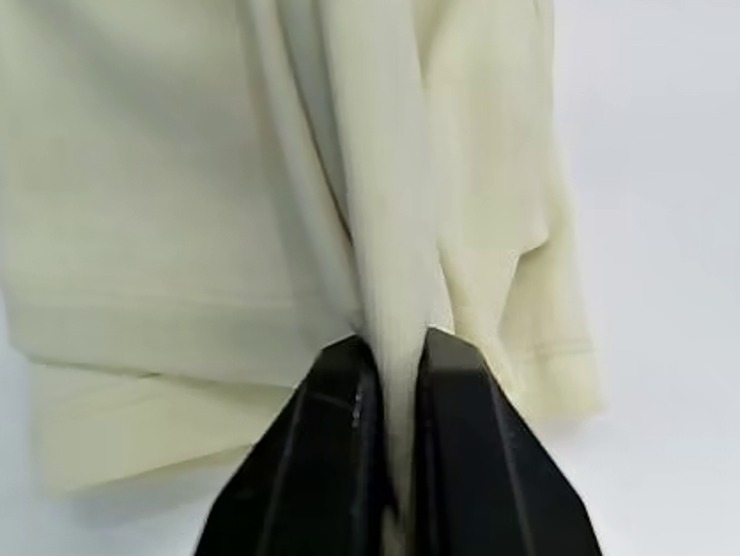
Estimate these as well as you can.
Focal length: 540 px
### How far away from the viewer does pixel (55, 163) sit (mm)?
148 mm

### Is pixel (291, 112) further back in the scene than pixel (0, 186)?
no

### distance from pixel (291, 112) to pixel (123, 312) (mm)?
71 mm

### Which of the two, pixel (447, 418) or pixel (123, 312), is further from the camera?
pixel (123, 312)

### How long would a straight line from pixel (123, 275) to pixel (447, 418) be (mm)?
106 mm

### Tell me the distance between the camera and pixel (195, 351). (Unit: mm)
137 mm

### Any idea how far pixel (55, 163) is from pixel (0, 186) (mm)?
17 mm

